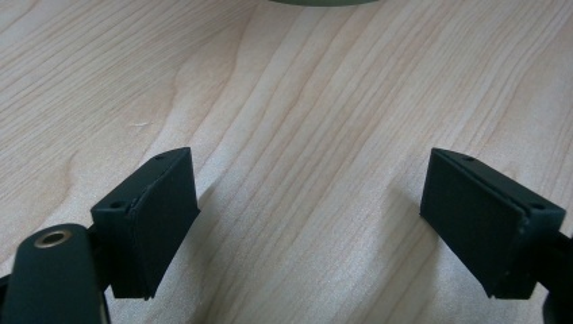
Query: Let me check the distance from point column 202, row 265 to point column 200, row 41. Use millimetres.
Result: 101 mm
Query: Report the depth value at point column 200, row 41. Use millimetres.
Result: 137 mm
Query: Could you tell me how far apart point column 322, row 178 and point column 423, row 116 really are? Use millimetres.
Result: 51 mm
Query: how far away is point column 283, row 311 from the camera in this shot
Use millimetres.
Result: 88 mm
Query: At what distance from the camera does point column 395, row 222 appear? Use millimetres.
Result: 100 mm
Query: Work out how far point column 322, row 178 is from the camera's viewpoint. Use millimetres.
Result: 107 mm
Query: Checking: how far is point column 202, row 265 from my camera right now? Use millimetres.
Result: 94 mm
